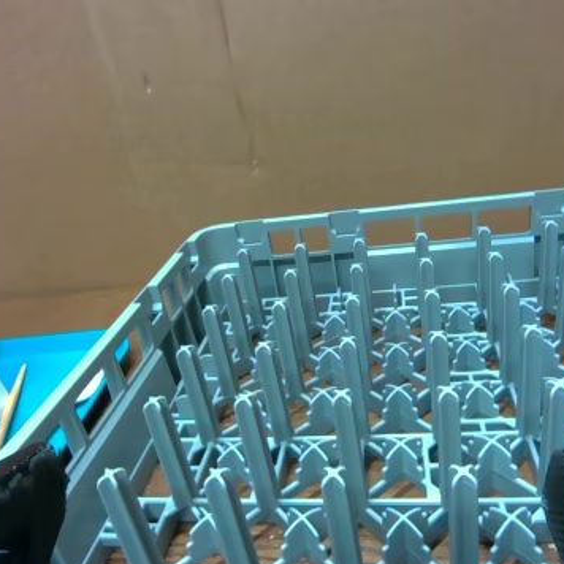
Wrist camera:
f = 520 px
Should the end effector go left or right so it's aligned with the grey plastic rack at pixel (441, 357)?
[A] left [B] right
B
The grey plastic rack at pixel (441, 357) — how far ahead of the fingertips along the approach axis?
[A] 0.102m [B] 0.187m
B
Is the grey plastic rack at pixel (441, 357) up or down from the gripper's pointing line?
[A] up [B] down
B
